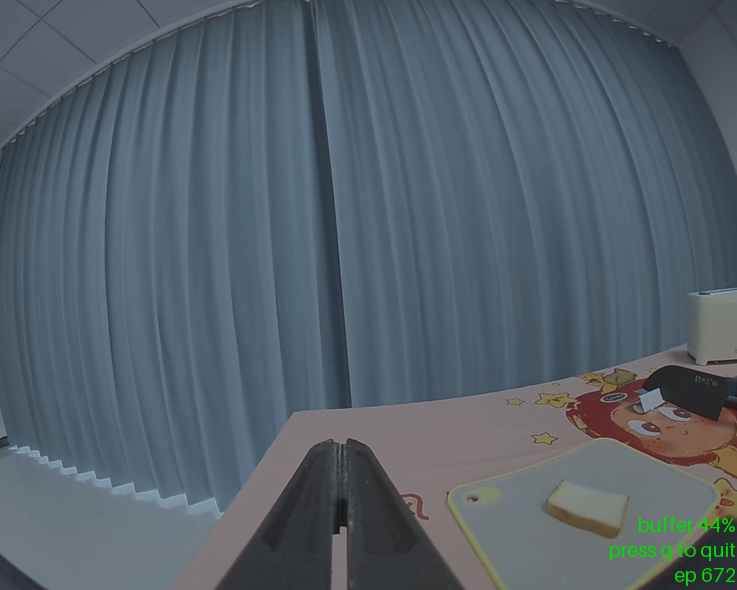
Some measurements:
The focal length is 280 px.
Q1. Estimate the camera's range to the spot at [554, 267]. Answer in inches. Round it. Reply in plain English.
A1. The spot at [554, 267] sits about 43 inches away.

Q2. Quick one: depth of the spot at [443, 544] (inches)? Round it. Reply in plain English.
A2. Around 8 inches.

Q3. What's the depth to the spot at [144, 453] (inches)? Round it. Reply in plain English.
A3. About 43 inches from the camera.

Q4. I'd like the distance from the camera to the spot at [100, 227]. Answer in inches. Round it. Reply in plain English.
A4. The camera is 43 inches from the spot at [100, 227].

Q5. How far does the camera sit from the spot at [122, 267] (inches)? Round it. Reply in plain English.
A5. The spot at [122, 267] sits about 43 inches away.

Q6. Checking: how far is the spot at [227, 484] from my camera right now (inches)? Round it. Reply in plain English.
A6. Depth: 43 inches.

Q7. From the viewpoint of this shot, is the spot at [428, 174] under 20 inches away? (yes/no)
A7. no

